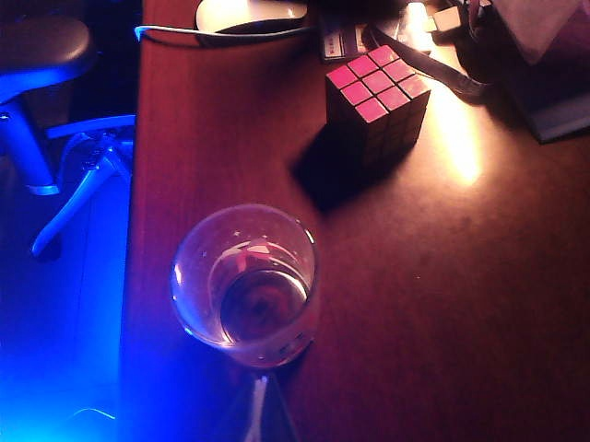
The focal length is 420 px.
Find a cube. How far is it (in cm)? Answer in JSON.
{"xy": [375, 96], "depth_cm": 31.0}
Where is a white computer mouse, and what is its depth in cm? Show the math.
Position in the image: (218, 16)
Endpoints: (195, 16), (303, 16)
Size in the image = 303 - 195 = 108 px
Actual size ~ 11.1 cm
Distance from the camera = focal length * actual size / size in the image = 420 * 11.1 / 108 = 43.2 cm
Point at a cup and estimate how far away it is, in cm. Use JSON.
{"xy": [244, 275], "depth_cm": 29.6}
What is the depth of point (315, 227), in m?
0.328
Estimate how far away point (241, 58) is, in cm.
41.5
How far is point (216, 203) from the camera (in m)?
0.343
